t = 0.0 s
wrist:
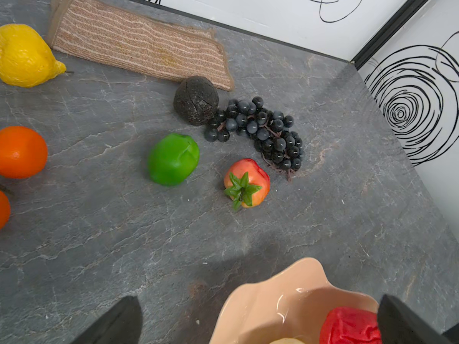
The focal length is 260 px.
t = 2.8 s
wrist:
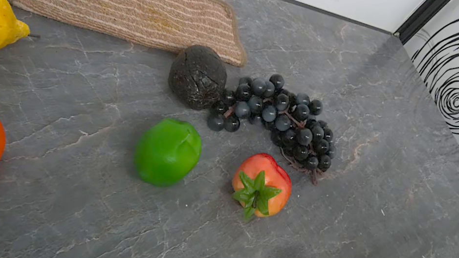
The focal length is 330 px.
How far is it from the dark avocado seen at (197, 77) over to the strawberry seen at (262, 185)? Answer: approx. 120 mm
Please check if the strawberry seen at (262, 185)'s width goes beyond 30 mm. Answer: yes
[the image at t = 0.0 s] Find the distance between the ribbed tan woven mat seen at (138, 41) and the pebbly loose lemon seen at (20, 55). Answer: approx. 159 mm
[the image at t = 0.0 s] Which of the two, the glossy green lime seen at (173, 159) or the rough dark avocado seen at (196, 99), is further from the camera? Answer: the rough dark avocado
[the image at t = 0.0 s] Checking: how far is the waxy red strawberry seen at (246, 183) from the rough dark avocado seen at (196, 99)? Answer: approx. 120 mm
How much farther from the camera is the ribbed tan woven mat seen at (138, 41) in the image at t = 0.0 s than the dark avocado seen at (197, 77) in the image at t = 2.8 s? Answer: 57 mm
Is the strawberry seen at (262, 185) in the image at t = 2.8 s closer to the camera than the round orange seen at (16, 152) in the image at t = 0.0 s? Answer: no
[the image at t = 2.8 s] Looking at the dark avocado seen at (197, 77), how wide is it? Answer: approx. 58 mm
